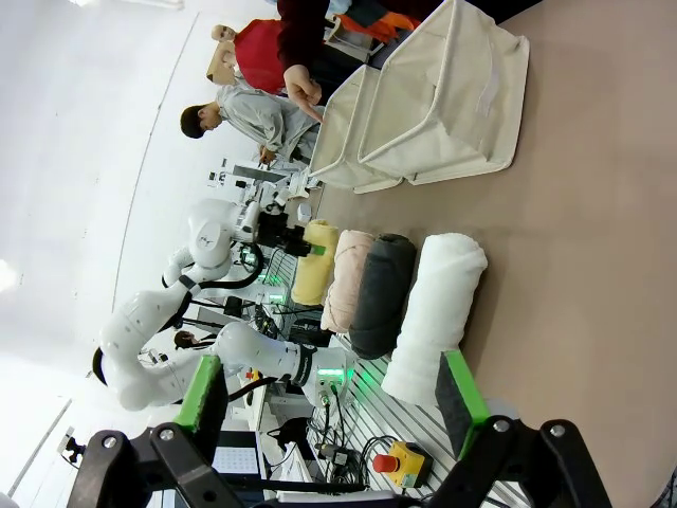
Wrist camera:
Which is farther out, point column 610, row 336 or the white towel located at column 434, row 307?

white towel located at column 434, row 307

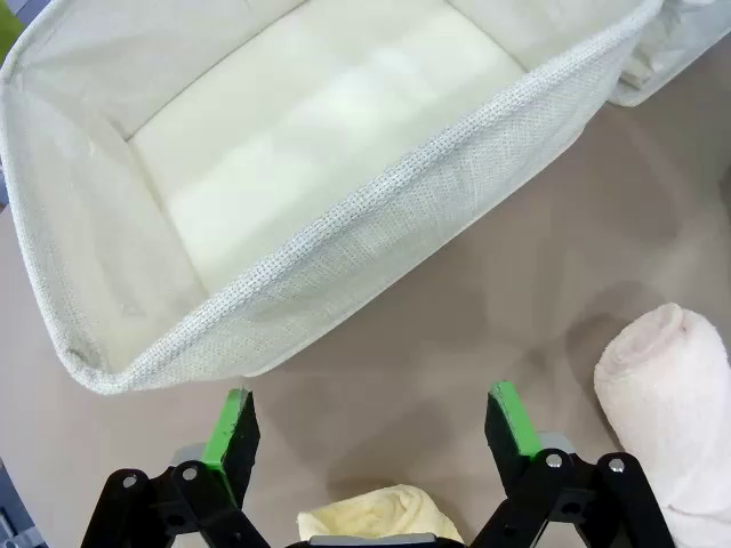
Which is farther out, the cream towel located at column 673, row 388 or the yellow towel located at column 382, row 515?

yellow towel

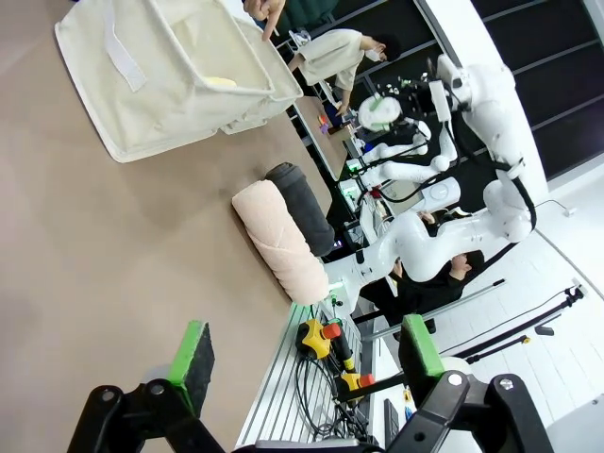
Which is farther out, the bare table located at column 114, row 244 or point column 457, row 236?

point column 457, row 236

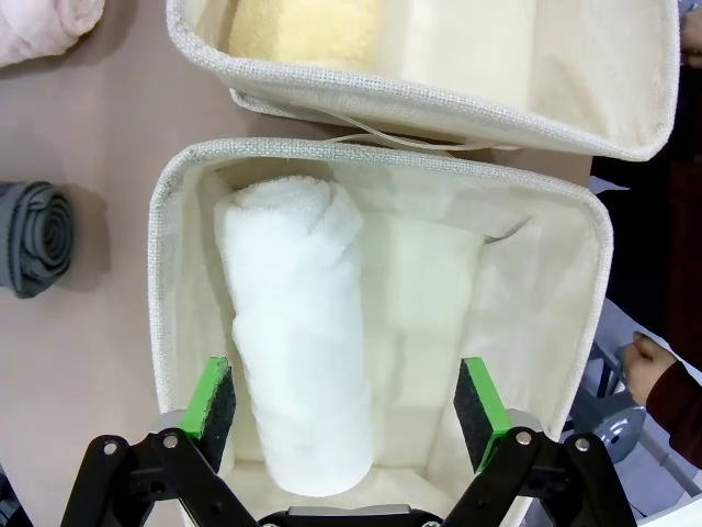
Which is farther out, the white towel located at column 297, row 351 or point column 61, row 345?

point column 61, row 345

